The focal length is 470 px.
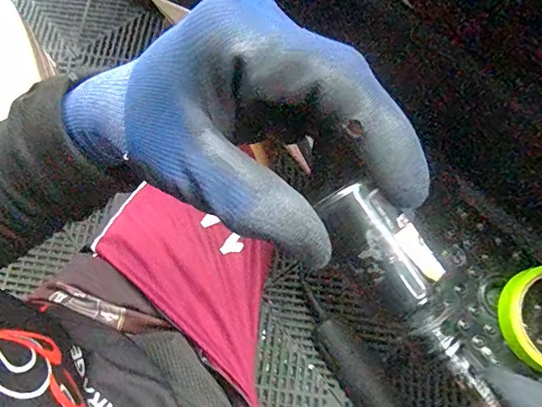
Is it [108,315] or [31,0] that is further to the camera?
[31,0]

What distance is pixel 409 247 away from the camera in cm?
15.7

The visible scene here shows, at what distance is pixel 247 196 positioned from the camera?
16.2cm

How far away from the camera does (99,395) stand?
33.7 centimetres

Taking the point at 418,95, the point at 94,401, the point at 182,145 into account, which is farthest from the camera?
the point at 418,95

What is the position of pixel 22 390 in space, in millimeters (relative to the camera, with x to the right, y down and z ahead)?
(-133, 100, 234)

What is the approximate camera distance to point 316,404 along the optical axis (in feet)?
2.417

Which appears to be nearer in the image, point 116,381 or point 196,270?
point 116,381

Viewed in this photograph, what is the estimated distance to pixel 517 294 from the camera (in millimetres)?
458

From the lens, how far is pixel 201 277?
0.493 m

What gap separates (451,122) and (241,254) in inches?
10.38

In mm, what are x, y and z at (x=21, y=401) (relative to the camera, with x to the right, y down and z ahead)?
(-130, 103, 229)

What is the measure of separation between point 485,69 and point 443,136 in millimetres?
74

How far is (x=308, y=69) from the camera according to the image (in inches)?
6.00

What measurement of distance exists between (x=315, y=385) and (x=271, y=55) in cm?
68.3

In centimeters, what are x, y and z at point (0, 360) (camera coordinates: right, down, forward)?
(-14.3, 8.3, 23.0)

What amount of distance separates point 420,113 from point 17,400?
1.545ft

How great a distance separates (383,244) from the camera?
155mm

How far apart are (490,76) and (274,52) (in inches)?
16.49

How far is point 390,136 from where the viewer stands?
15.3cm

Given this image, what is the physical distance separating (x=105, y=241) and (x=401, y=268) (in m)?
0.398

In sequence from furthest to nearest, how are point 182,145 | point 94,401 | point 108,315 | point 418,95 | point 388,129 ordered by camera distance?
point 418,95
point 108,315
point 94,401
point 182,145
point 388,129

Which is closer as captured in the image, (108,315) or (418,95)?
(108,315)
